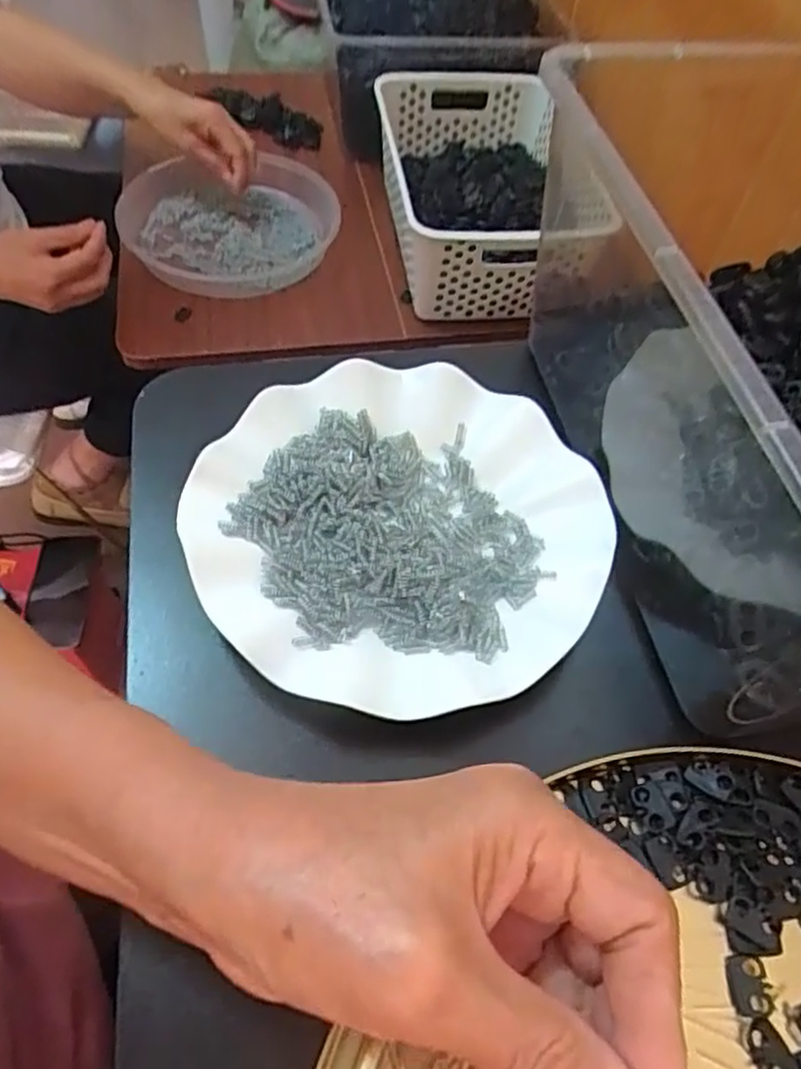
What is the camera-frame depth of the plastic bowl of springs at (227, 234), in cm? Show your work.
Edge pixels: (117, 231), (341, 220)
Physical size parallel to the image plane ≈ 25.1 cm
Size in the image = √((341 − 117)² + (231 − 220)²) = 224 px
Focal length ≈ 700 px
Depth = focal length × physical size / size in the image = 700 × 25.1 / 224 = 78.4 cm
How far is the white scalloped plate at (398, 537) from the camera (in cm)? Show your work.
Edge pixels: (177, 537), (616, 537)
Physical size parallel to the image plane ≈ 20.2 cm
Size in the image = 616 − 177 = 439 px
Depth = focal length × physical size / size in the image = 700 × 20.2 / 439 = 32.2 cm
